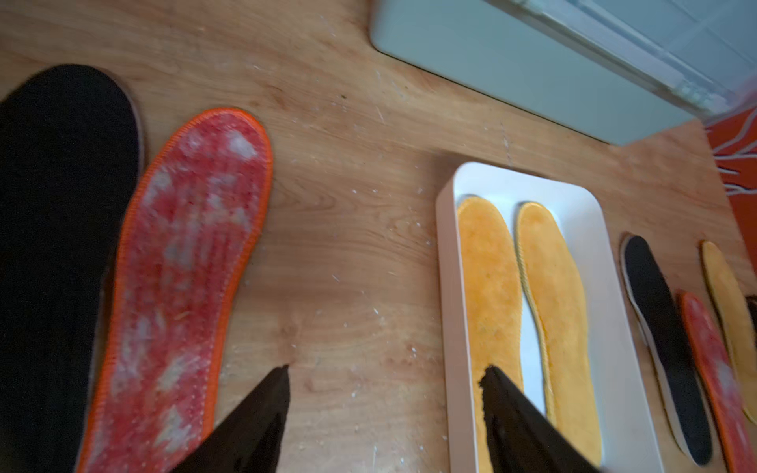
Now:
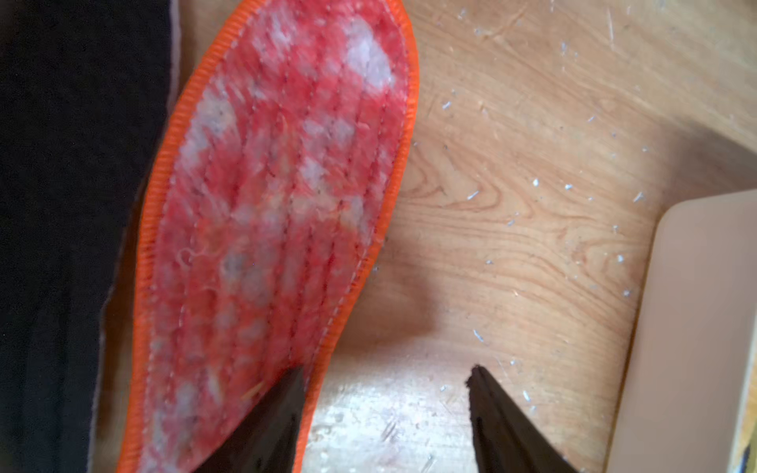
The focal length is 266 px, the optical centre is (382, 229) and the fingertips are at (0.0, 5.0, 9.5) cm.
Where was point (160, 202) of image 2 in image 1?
[131, 221]
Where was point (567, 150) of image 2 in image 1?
[370, 173]
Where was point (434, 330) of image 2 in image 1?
[306, 278]
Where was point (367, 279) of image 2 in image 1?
[252, 250]
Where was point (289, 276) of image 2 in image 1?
[204, 254]
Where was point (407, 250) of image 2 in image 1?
[282, 235]
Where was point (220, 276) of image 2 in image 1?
[163, 257]
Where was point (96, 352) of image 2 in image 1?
[97, 301]
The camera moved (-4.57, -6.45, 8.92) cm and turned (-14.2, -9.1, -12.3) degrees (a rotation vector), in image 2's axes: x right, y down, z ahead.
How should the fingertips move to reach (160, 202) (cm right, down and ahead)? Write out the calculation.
Match in image 1: (131, 221)
Lens distortion: small
Corrected for the turn = (131, 221) rotated by (14.2, 9.1, 12.3) degrees = (202, 112)
Disparity in y = 112 - 202 = -90 px
Pixels from centre = 112 - 229 = -117 px
Depth = (focal length * move down - pixels from centre * move ahead) / disparity = (266 * (-6.45) - (-117) * 8.92) / (-90) = (-1715.7 - (-1043.64)) / (-90) = -672.06 / (-90) = 7.5 cm
Right of the camera = (x - centre x) * depth / focal length = (160 - 382) * 7.5 / 266 = -6.3 cm
Down from the camera = (y - centre y) * depth / focal length = (202 - 229) * 7.5 / 266 = -0.8 cm
Offset = (right, down, depth) - fingertips = (-6.3, -0.8, 7.5) - (0.0, 5.0, 9.5) = (-6.3, -5.8, -2.0) cm
Between the fingers? no
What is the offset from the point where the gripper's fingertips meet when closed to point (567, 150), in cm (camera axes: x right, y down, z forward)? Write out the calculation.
Match in image 1: (370, 173)
Lens distortion: small
Corrected for the turn = (370, 173) rotated by (14.2, 9.1, 12.3) degrees = (434, 102)
Disparity in x = 434 - 567 = -133 px
Pixels from centre = 434 - 382 = 52 px
Depth = (focal length * move right - pixels from centre * move ahead) / disparity = (266 * (-4.57) - 52 * 8.92) / (-133) = (-1215.62 - 463.84) / (-133) = -1679.46 / (-133) = 12.6 cm
Right of the camera: about 8.8 cm
Down from the camera: about -3.5 cm
Offset = (right, down, depth) - fingertips = (8.8, -3.5, 12.6) - (0.0, 5.0, 9.5) = (8.8, -8.5, 3.1) cm
Between the fingers? no
